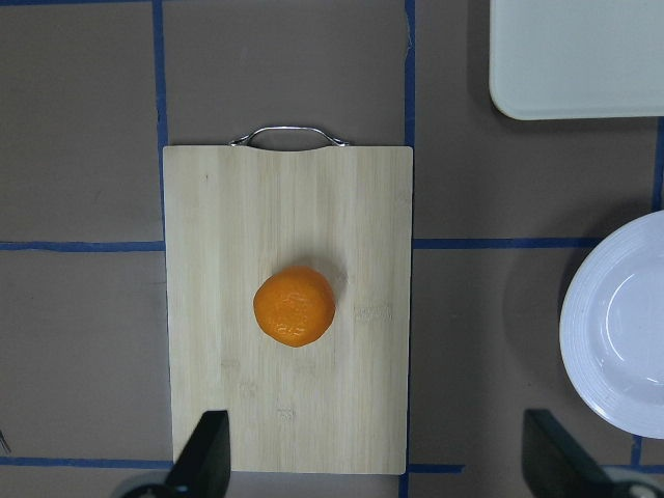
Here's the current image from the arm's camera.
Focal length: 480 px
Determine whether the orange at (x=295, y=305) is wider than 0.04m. Yep
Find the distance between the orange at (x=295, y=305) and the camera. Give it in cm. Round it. 41
